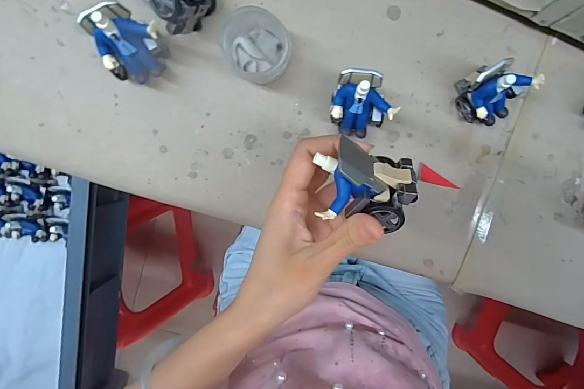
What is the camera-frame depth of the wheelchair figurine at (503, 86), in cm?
30.5
